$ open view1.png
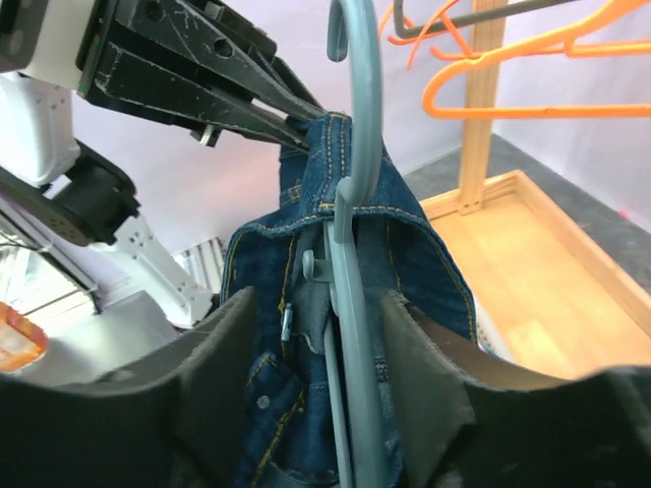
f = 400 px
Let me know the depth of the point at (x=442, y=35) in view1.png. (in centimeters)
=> 83.7 centimetres.
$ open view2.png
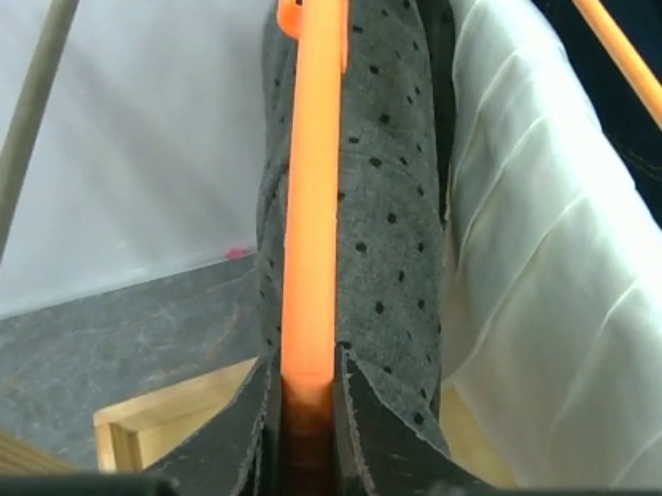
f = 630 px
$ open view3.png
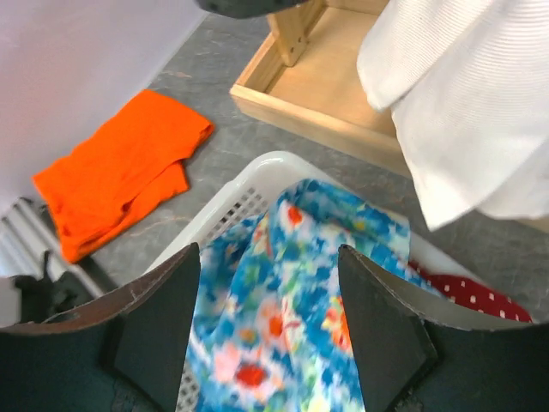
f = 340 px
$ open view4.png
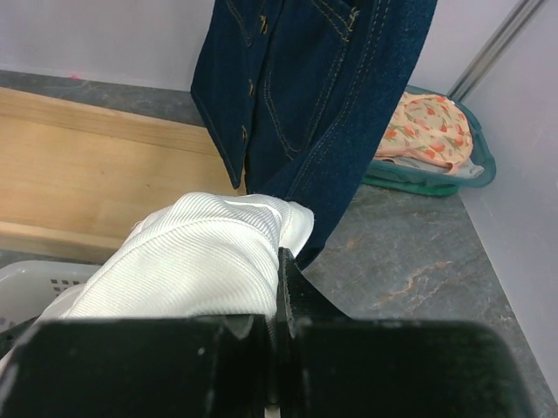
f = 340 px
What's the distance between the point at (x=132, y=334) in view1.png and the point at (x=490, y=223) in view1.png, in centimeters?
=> 76.5 centimetres.
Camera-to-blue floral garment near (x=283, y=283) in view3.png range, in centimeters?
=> 23.9 centimetres.
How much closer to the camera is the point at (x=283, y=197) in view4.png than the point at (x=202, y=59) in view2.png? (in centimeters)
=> 24.9 centimetres.
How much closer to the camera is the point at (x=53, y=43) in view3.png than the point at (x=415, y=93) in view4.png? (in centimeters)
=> 17.1 centimetres.
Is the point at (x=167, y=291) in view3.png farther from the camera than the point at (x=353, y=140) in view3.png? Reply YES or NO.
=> NO.
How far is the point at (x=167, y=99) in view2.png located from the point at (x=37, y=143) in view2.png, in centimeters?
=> 12.0 centimetres.
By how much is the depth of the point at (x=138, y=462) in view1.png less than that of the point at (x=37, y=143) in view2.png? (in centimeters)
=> 47.3 centimetres.
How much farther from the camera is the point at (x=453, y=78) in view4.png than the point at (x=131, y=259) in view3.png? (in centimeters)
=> 24.9 centimetres.
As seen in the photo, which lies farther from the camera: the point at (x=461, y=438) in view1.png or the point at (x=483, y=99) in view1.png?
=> The point at (x=483, y=99) in view1.png.
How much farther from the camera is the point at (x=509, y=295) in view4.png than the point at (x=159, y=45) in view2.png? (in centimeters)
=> 9.4 centimetres.
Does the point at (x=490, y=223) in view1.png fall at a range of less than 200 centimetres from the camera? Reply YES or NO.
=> YES.
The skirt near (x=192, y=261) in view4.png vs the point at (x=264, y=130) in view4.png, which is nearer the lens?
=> The skirt near (x=192, y=261) in view4.png.
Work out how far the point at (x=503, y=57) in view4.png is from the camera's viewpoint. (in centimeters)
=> 65.3 centimetres.
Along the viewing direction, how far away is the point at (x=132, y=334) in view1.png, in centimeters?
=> 81.9 centimetres.
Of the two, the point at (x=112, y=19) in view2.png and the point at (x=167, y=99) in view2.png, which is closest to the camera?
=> The point at (x=112, y=19) in view2.png.
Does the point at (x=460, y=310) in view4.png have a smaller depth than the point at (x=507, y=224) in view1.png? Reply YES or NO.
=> YES.
